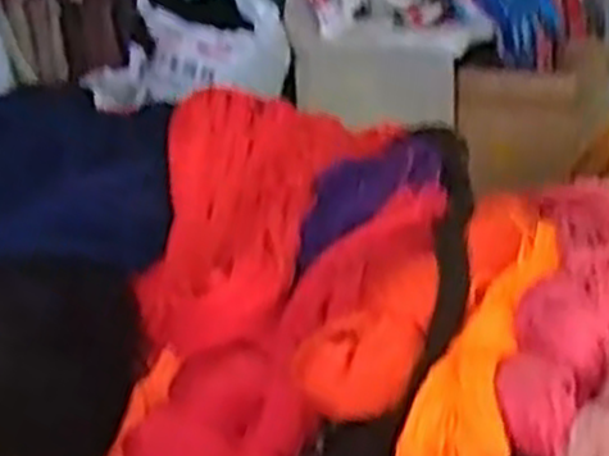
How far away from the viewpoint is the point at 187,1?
2648 millimetres

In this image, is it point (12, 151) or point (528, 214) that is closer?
point (528, 214)

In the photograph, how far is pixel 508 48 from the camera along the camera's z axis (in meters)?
2.695

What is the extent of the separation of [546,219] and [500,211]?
0.121 ft

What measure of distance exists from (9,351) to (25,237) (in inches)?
4.95

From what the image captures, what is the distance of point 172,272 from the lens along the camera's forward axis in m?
0.852

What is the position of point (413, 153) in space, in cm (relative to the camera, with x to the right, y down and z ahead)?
(9.3, -6.4, 87.3)

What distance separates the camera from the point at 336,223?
0.806 metres

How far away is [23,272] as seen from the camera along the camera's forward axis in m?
0.811

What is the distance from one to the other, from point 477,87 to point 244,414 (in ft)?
5.969

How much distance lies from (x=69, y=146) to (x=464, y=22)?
171.8 centimetres

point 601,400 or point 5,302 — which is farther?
point 5,302

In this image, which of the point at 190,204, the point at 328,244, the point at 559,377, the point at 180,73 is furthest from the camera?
the point at 180,73

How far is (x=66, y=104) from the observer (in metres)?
0.984

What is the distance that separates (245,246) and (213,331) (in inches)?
2.92

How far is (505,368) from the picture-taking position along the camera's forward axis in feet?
2.160

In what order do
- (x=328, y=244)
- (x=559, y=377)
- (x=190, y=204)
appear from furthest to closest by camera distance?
1. (x=190, y=204)
2. (x=328, y=244)
3. (x=559, y=377)

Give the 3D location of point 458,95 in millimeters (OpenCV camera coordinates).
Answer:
(389, -336, 2586)

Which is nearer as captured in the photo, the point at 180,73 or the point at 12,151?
the point at 12,151

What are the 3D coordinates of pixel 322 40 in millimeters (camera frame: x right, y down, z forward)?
(45, -475, 2586)

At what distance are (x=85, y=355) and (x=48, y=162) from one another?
0.669 feet

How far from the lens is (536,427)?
24.70 inches

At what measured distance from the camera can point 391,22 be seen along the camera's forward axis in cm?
254.9
